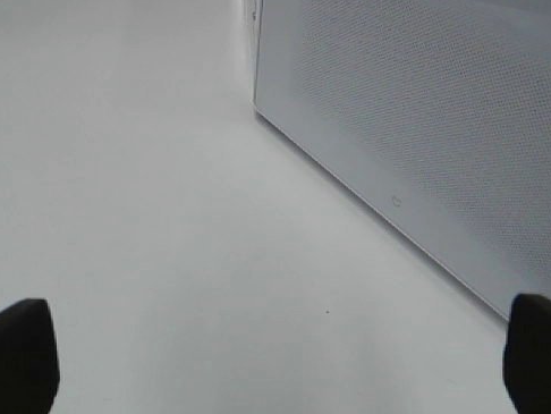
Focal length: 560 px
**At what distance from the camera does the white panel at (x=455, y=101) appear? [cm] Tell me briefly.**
Depth: 34.9cm.

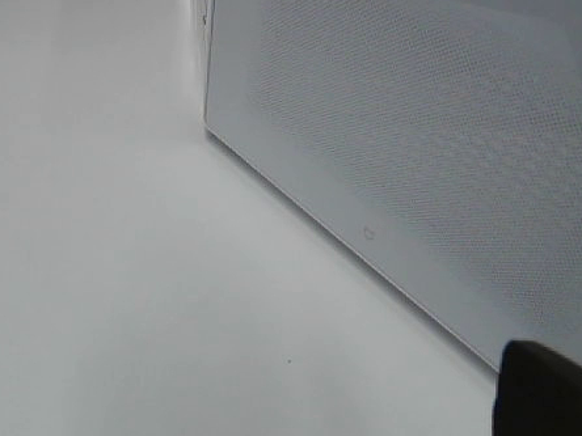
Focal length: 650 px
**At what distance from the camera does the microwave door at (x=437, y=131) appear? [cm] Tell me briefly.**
Depth: 36.4cm.

